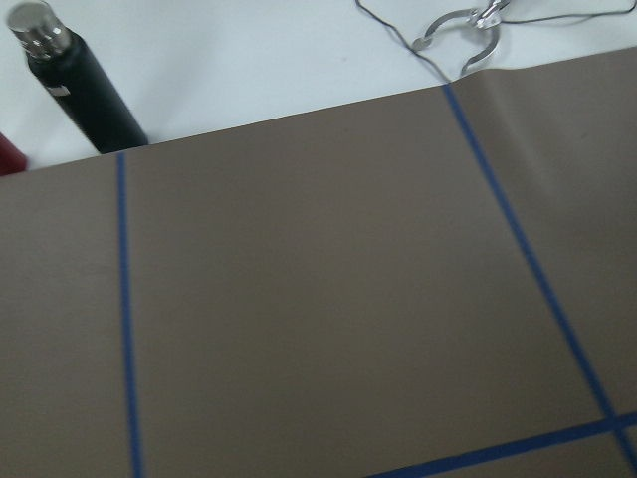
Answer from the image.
Question: Is the separation between the spot at pixel (103, 329) and the camera under 100cm? Answer yes or no.
Answer: Yes.

Question: Tell me how far into the scene the spot at pixel (444, 214) sits, measured from the camera.
Answer: 48.8cm.

Question: How far are the spot at pixel (100, 109) and the spot at pixel (198, 460) from each other?
Answer: 36.5cm.

